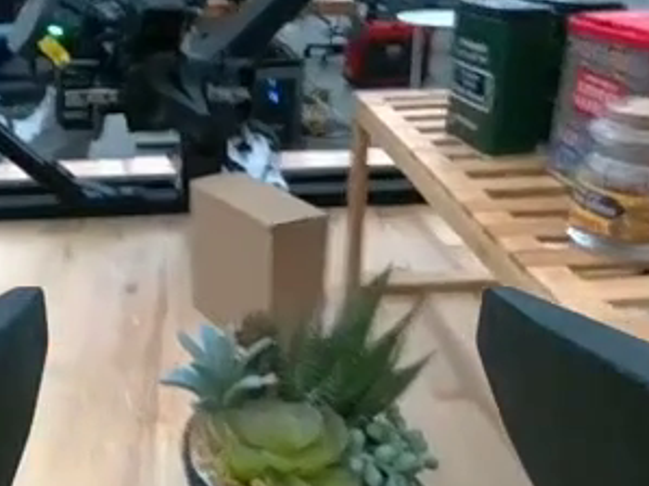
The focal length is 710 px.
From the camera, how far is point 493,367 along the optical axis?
0.360 ft

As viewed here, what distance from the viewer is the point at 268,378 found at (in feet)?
1.174

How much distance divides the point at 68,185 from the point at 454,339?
41.5cm

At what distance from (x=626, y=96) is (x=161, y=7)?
0.371 meters

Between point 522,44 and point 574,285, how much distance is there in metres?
0.157

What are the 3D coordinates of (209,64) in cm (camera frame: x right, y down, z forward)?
(-10.2, -15.7, 60.3)

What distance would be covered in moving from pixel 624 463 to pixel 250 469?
251 mm

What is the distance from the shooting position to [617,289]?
0.935 ft

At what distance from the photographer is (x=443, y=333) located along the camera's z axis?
0.563m

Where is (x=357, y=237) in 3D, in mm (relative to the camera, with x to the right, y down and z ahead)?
(24, -5, 610)

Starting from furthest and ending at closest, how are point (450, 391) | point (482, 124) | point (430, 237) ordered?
point (430, 237)
point (450, 391)
point (482, 124)

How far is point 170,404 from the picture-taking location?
460 millimetres

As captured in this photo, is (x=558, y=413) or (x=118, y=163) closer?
(x=558, y=413)

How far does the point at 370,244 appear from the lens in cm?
68.8

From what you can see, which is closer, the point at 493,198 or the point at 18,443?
the point at 18,443

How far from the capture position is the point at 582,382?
3.54 inches

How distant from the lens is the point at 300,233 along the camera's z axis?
1.616ft

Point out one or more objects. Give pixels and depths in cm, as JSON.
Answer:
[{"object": "jar", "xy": [630, 172], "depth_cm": 29.5}]
